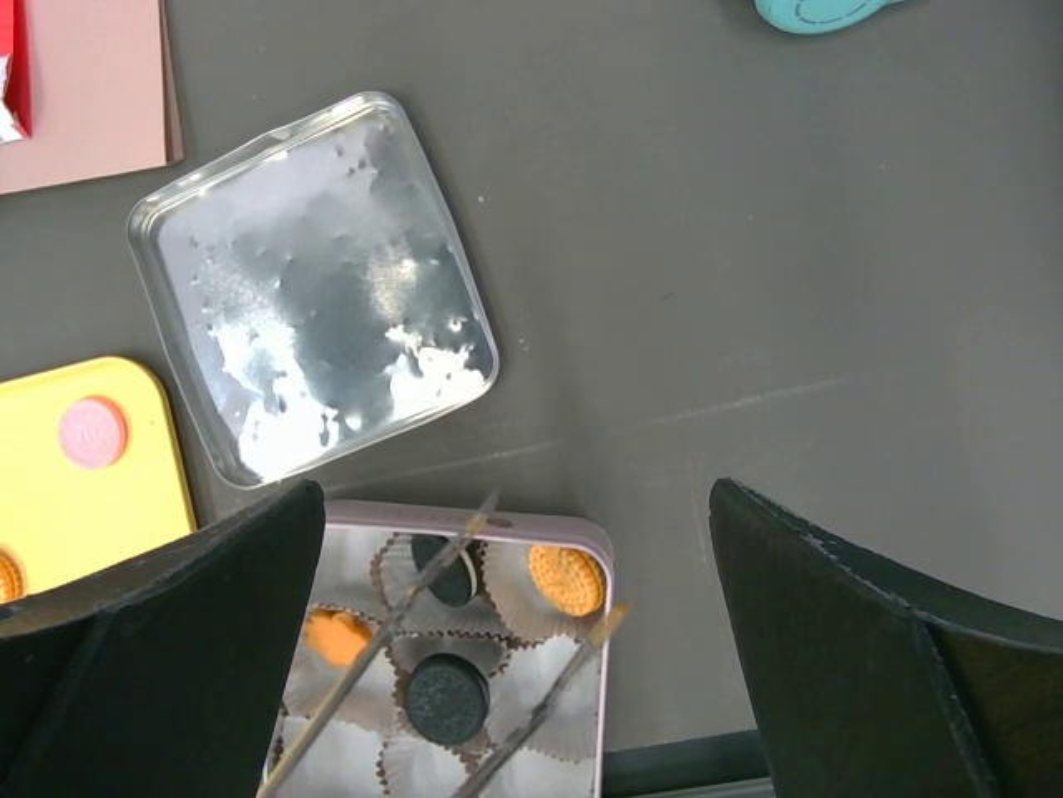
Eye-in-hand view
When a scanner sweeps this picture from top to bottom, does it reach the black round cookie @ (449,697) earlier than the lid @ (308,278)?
no
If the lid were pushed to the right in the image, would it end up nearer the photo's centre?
yes
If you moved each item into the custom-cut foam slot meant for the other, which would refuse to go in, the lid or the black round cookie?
the lid
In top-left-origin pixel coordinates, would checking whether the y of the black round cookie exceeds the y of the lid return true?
yes
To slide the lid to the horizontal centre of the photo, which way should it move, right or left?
right
